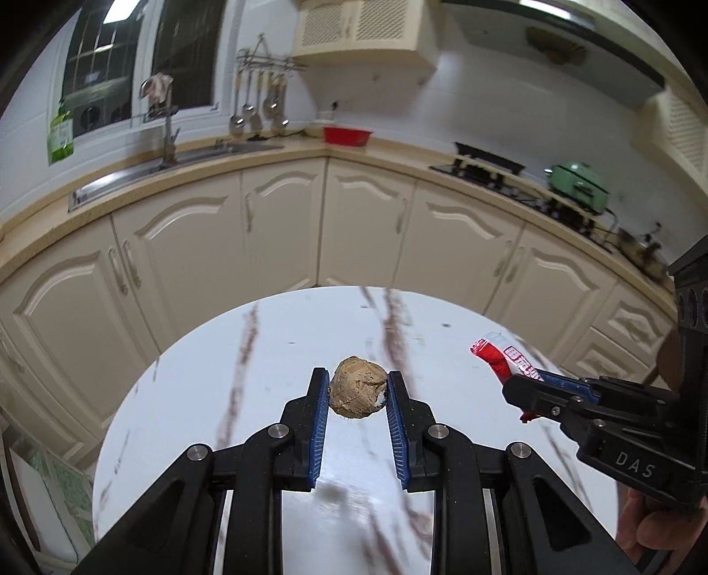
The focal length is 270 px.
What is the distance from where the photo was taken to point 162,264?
695 millimetres

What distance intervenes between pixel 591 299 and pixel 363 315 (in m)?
0.860

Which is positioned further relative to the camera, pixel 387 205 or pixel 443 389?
pixel 387 205

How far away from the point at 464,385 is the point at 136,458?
0.349 metres

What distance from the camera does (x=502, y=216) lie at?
79.7cm

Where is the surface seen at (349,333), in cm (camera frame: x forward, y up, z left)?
(34.3, -2.5, 0.7)

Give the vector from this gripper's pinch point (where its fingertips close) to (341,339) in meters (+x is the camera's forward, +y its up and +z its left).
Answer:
(0.203, 0.003, 0.016)

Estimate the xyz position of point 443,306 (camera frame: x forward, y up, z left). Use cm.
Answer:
(40.6, 0.9, -13.0)

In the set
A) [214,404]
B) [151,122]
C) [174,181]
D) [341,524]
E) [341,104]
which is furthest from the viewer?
[341,104]

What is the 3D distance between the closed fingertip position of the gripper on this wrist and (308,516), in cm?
13.8

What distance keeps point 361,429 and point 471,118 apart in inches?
59.12

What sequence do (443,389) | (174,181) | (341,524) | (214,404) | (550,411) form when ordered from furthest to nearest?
(174,181), (443,389), (214,404), (341,524), (550,411)

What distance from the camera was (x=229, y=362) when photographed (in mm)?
286

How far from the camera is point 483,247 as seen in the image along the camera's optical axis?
0.887 metres

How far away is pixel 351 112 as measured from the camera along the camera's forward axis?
1.434m

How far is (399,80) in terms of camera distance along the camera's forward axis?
3.856ft

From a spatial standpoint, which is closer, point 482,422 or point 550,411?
point 550,411

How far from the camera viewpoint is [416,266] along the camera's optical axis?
1081 mm

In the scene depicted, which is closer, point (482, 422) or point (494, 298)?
point (482, 422)

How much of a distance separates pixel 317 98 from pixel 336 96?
0.405 ft

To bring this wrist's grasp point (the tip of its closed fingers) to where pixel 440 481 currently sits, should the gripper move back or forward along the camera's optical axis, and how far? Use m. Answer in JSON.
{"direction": "back", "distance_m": 0.065}

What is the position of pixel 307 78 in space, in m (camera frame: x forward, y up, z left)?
(1.279, 1.426, 0.291)

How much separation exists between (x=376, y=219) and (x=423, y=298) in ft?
2.461

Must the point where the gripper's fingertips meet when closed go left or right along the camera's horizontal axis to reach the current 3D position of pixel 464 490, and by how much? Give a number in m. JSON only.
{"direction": "right", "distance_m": 0.028}

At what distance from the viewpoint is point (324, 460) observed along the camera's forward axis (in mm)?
219

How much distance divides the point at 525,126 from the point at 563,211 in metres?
0.533

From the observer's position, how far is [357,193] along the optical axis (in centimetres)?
107.0
